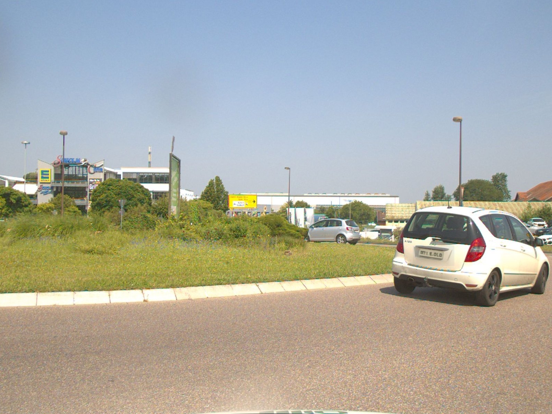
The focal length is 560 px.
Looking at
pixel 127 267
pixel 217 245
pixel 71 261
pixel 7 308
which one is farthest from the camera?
pixel 217 245

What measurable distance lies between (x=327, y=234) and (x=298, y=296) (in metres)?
25.2

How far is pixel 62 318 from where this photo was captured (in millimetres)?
7166

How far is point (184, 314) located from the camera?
7654 millimetres

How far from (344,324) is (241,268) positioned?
4.61 metres

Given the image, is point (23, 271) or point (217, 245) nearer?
point (23, 271)

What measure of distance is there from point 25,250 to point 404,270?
9.48 meters

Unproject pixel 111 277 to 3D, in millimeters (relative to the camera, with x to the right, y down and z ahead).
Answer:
(-2842, 1170, 9643)

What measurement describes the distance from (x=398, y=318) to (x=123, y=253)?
770 centimetres

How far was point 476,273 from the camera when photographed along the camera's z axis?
28.6 ft

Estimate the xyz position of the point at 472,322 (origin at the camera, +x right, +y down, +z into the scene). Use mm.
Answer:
(2700, 1512, 7662)

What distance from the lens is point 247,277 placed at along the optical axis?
1030 cm

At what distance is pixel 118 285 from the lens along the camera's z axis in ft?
28.9

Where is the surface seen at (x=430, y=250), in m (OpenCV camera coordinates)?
(2.53, 0.68, 9.16)

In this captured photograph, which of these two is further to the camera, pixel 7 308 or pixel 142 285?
pixel 142 285

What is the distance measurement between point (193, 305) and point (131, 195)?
161 ft

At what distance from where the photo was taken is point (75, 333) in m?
6.38

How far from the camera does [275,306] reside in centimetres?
829

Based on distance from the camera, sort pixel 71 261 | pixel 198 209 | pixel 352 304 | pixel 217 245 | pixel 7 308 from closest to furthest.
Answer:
1. pixel 7 308
2. pixel 352 304
3. pixel 71 261
4. pixel 217 245
5. pixel 198 209

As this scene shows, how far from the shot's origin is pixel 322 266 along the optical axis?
497 inches

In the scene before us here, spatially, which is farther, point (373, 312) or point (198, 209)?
point (198, 209)

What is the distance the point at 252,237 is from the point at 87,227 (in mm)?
4712

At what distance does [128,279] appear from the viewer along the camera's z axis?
9.42 m
